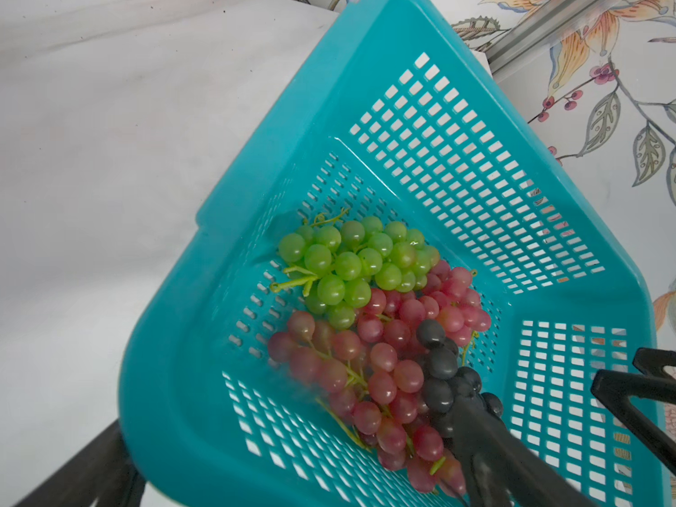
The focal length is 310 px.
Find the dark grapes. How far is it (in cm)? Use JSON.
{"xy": [440, 371], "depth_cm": 19.4}
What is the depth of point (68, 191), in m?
0.169
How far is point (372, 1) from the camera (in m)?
0.160
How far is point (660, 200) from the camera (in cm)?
36.9
